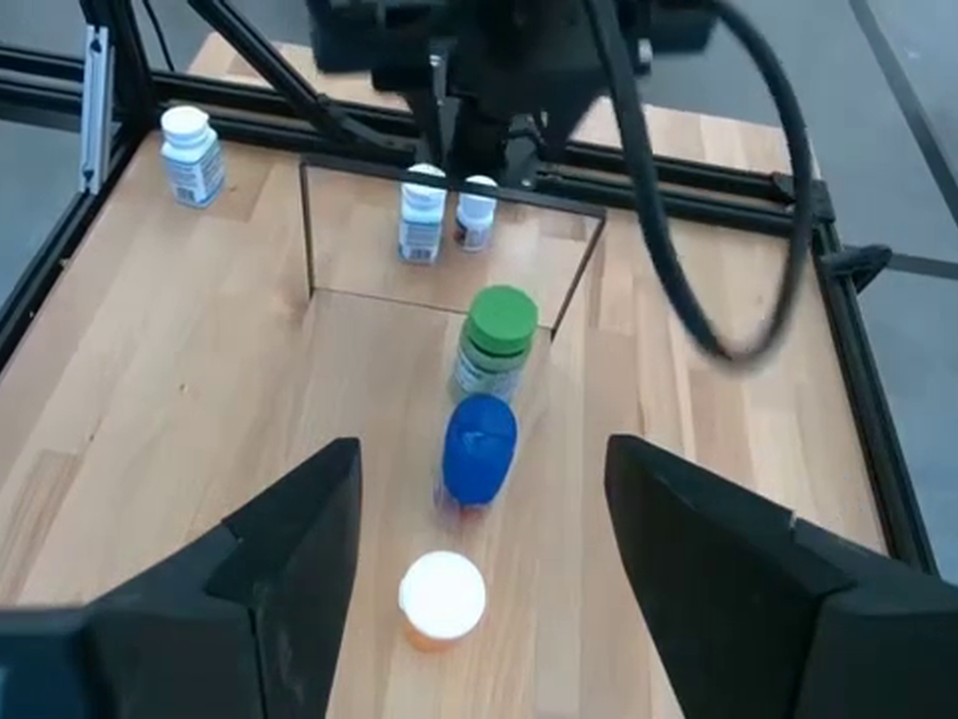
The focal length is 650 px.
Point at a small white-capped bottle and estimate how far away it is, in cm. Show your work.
Pixel: (192, 142)
Edges: (181, 106), (203, 207)
Size in pixels = sqrt((203 - 181)^2 + (207 - 106)^2) = 103 px
Actual size: about 9.4 cm
Depth = focal length * actual size / size in pixels = 650 * 9.4 / 103 = 59.3 cm
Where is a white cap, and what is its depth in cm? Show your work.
Pixel: (444, 588)
Edges: (413, 565), (473, 625)
Size in pixels = sqrt((473 - 413)^2 + (625 - 565)^2) = 85 px
Actual size: about 4.5 cm
Depth = focal length * actual size / size in pixels = 650 * 4.5 / 85 = 34.4 cm
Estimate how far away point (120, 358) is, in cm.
53.5
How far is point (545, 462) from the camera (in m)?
0.516
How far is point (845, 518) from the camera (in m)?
0.510
